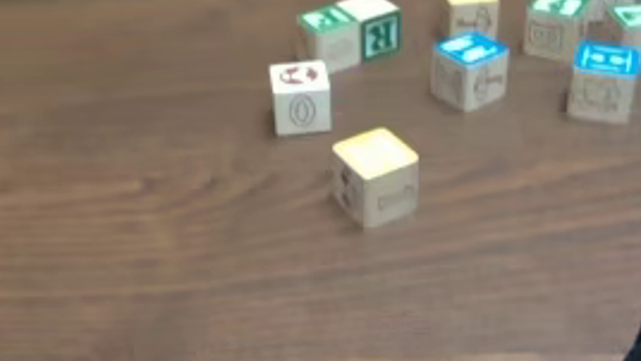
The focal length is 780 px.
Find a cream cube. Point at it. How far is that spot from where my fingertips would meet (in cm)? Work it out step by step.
Where the fingertips would meet: at (204, 360), depth ≈ 9.5 cm
Cream cube: at (371, 156), depth ≈ 34.9 cm
Forward = object depth - fingertip depth = 34.9 - 9.5 = 25.4 cm
Right of the fingertips ≈ 7.3 cm
Down from the fingertips ≈ -0.2 cm
Straight-line distance = √(forward² + right² + down²) = √(25.4² + 7.3² + (-0.2)²) = 26.4 cm
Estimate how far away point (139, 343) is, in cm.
31.2
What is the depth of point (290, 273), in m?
0.335
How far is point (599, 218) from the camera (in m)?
0.340
